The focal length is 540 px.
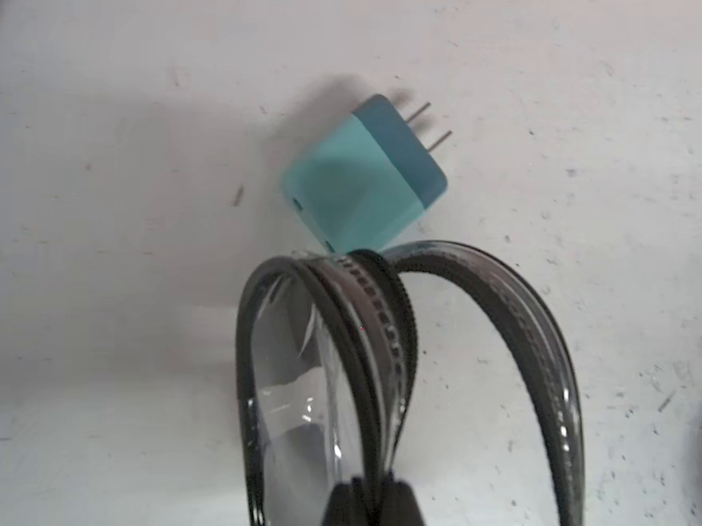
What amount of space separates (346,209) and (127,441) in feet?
0.332

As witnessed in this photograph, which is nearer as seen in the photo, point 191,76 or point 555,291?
point 191,76

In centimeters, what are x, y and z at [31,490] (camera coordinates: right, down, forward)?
(-9.9, 6.5, 18.1)

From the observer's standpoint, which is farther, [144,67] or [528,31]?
[528,31]

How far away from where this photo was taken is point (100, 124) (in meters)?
0.190

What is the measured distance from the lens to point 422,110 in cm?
21.2

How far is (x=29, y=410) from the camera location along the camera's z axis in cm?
18.1

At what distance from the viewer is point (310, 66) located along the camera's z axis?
0.205m

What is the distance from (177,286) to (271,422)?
68 mm

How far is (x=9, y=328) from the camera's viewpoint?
0.181m

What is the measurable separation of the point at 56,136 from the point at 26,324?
2.35 inches

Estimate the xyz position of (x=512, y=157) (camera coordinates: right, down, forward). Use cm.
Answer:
(6.8, -4.2, 21.9)

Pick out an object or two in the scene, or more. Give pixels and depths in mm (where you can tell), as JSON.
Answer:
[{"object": "open case", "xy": [318, 398]}, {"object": "teal plug adapter", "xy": [364, 186], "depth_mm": 179}]

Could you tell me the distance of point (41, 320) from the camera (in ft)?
0.601

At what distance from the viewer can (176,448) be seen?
18.9 cm

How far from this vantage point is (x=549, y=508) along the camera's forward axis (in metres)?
0.213

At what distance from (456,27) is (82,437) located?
7.81 inches

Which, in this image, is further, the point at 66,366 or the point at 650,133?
the point at 650,133
